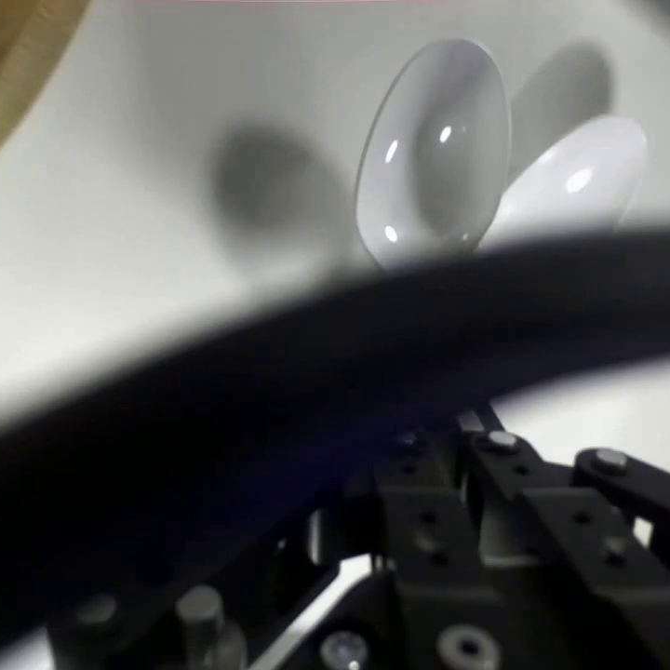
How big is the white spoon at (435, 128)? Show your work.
Actual size: about 5.6 cm
Opposite edges: (424, 260), (443, 41)
Size in pixels = sqrt((443 - 424)^2 + (260 - 41)^2) = 220 px
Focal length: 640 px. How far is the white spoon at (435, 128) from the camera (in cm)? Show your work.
Distance from the camera = focal length * actual size / size in pixels = 640 * 5.6 / 220 = 16.3 cm
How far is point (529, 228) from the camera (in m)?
0.187
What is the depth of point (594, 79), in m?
0.177
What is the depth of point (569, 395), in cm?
21.1
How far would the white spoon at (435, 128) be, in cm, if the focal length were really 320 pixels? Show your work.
Distance from the camera = focal length * actual size / size in pixels = 320 * 5.6 / 220 = 8.1 cm
